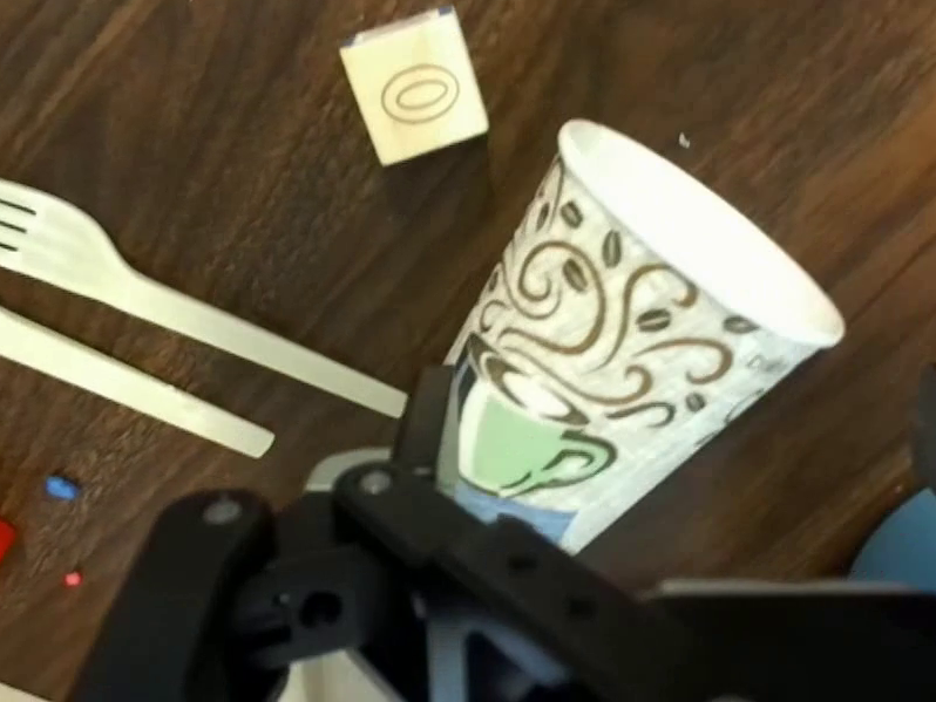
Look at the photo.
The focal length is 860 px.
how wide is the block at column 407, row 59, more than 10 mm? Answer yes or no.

yes

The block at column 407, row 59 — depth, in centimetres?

21.1

